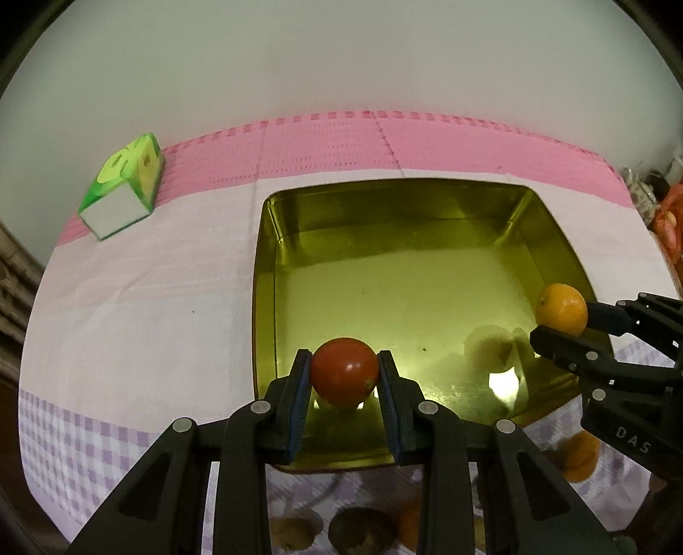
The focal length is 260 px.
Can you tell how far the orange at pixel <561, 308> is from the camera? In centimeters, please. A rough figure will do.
About 11 centimeters.
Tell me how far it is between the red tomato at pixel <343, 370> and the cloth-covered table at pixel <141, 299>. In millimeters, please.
About 209 millimeters apart.
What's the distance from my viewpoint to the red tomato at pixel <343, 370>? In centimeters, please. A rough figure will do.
Estimated at 10 centimeters.
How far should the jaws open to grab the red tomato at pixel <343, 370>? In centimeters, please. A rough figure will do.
3 centimeters wide.
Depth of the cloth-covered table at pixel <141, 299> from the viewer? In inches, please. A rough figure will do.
It's roughly 8 inches from the lens.
